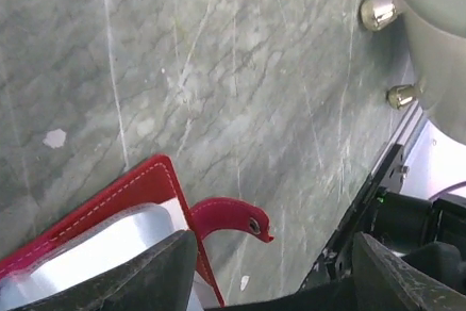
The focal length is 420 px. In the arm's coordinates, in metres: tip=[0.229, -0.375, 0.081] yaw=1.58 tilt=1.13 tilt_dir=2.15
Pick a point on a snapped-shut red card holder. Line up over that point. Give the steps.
Snapped-shut red card holder: pixel (152, 182)
Spot straight below the gripper: (162, 208)
Offset right in the image ≈ 0.004 m
Offset up in the image ≈ 0.009 m
Image right, in the arm's axes = (cos(yaw), sin(yaw)) = (cos(1.58), sin(1.58)) = (-0.009, 1.000)
Image up, in the arm's axes = (-sin(yaw), cos(yaw)) = (-1.000, -0.009)
Move = offset right · image right + offset up · image up = 0.004 · (-0.009, 1.000) + 0.009 · (-1.000, -0.009) = (-0.009, 0.004) m
New position = tip + move = (0.229, -0.375) + (-0.009, 0.004) = (0.220, -0.371) m
Length of the move = √((-0.009)² + 0.004²) = 0.010 m
Already lined up (within 0.02 m)? 0.010 < 0.02, so yes
